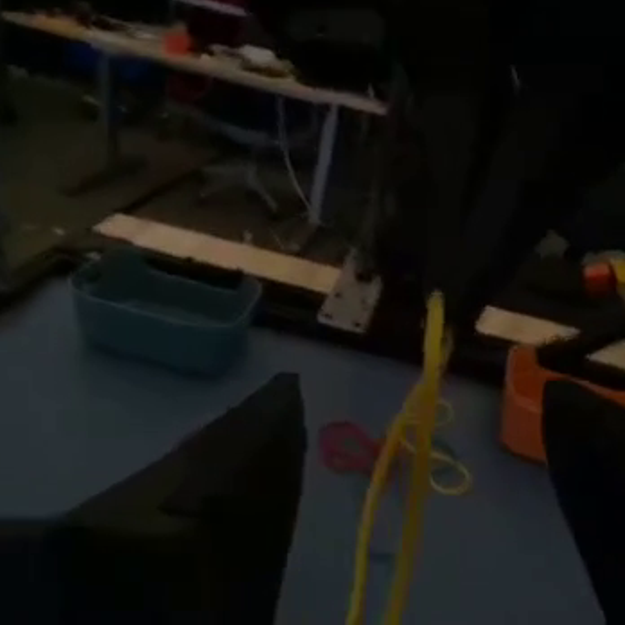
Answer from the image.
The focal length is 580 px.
After going 620 mm forward, am I still short of the orange basket at x=523, y=442?
A) Yes
B) No
B) No
Quick one: lateral offset from the jaws to the orange basket at x=523, y=442?
A) 113 mm left
B) 113 mm right
B) 113 mm right
Need to know: does aligning with the teal basket at x=164, y=318 require a leftward move of the jaws?
A) Yes
B) No
A) Yes
Robot self-check: advance 220 mm in gripper direction; still short of the teal basket at x=164, y=318?
A) No
B) Yes
B) Yes
